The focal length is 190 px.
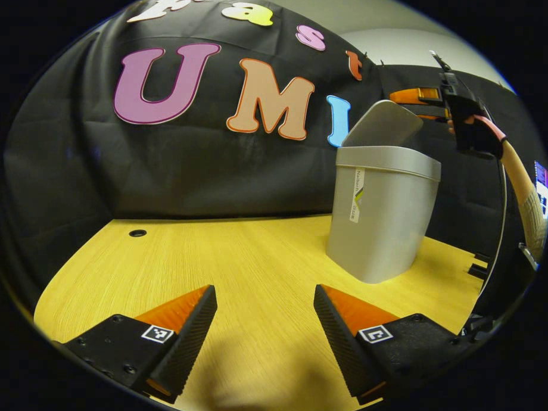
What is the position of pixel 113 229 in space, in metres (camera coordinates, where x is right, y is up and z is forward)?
(-0.474, -0.079, 0.413)

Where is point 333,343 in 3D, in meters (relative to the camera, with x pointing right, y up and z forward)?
(0.039, -0.097, 0.085)

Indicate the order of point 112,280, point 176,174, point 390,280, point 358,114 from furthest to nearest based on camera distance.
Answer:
1. point 358,114
2. point 176,174
3. point 390,280
4. point 112,280

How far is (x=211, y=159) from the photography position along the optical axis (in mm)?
517

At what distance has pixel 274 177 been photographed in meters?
0.631

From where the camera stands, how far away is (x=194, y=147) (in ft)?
1.570

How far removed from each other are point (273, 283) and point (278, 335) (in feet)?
0.408

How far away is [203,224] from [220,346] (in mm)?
461

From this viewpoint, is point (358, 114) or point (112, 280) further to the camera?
point (358, 114)

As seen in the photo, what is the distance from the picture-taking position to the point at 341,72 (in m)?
0.633

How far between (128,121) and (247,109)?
0.350 meters

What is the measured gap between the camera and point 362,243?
1.060 feet

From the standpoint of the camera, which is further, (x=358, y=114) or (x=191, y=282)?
(x=358, y=114)

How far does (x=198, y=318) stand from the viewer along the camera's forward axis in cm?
9.2

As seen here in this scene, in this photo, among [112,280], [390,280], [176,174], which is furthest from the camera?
[176,174]

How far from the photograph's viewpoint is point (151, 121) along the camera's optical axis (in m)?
0.385

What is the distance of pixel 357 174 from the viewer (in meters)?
0.324

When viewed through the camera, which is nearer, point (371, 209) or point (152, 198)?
point (371, 209)

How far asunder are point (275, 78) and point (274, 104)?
10.9 centimetres

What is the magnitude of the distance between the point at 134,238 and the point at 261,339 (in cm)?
42.1

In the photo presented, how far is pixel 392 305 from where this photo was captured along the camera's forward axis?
0.765 ft

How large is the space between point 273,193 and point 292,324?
499 millimetres

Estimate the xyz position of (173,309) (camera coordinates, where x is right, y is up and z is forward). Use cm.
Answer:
(-6.4, -7.6, 9.3)
